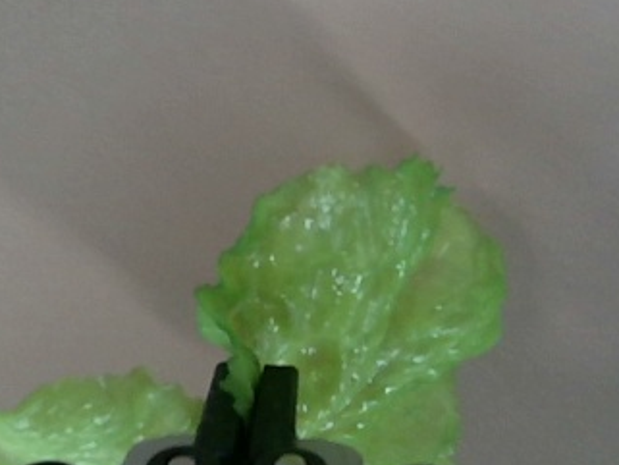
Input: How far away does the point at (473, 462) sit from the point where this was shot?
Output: 0.298 m.
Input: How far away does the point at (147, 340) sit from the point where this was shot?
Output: 0.304 m.
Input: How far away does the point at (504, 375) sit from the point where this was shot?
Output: 0.282 m.
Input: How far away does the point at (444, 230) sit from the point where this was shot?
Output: 0.180 m.
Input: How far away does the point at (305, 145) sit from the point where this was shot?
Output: 0.261 m.
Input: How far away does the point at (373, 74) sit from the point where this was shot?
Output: 0.248 m.
